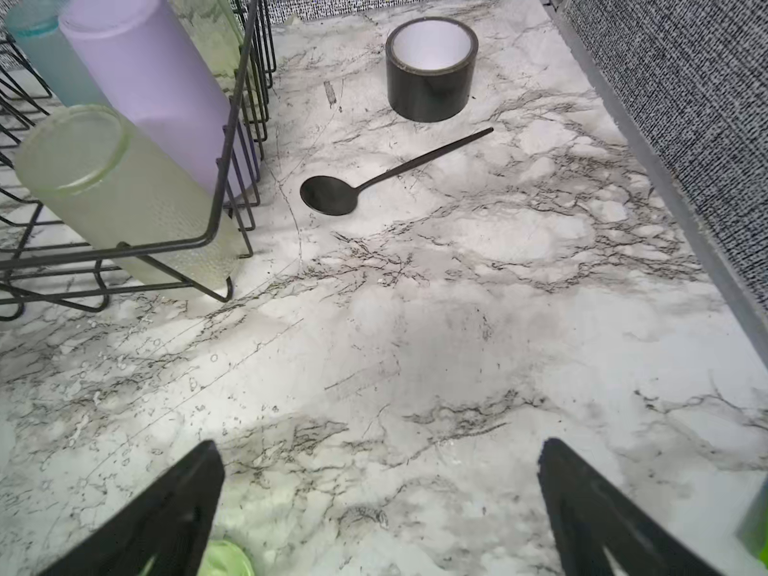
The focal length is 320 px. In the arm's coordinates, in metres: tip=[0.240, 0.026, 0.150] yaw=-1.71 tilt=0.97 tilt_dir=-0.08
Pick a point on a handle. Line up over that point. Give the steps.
Handle: at (450, 147)
Spot straight below the gripper: (397, 468)
Error right in the picture ≈ 0.060 m
Error up in the picture ≈ 0.267 m
Picture right, in the arm's axes = (cos(yaw), sin(yaw)) = (cos(-1.71), sin(-1.71)) = (-0.139, -0.990)
Picture up, in the arm's axes = (-sin(yaw), cos(yaw)) = (0.990, -0.139)
Move = error right · picture right + error up · picture up = 0.060 · (-0.139, -0.990) + 0.267 · (0.990, -0.139) = (0.256, -0.097) m
Goal = tip + move = (0.240, 0.026) + (0.256, -0.097) = (0.496, -0.071) m
Distance to move = √(0.256² + (-0.097)²) = 0.274 m
Lined up before the move (within 0.02 m)? 0.274 ≥ 0.02, so no
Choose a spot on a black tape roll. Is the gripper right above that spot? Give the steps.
Black tape roll: at (428, 92)
Spot straight below the gripper: (397, 468)
Error right in the picture ≈ 0.038 m
Error up in the picture ≈ 0.305 m
Picture right, in the arm's axes = (cos(yaw), sin(yaw)) = (cos(-1.71), sin(-1.71)) = (-0.139, -0.990)
Picture up, in the arm's axes = (-sin(yaw), cos(yaw)) = (0.990, -0.139)
Move = error right · picture right + error up · picture up = 0.038 · (-0.139, -0.990) + 0.305 · (0.990, -0.139) = (0.297, -0.080) m
Goal = tip + move = (0.240, 0.026) + (0.297, -0.080) = (0.537, -0.054) m
Distance to move = √(0.297² + (-0.080)²) = 0.308 m
Lined up (within 0.02 m)? 0.308 ≥ 0.02, so no
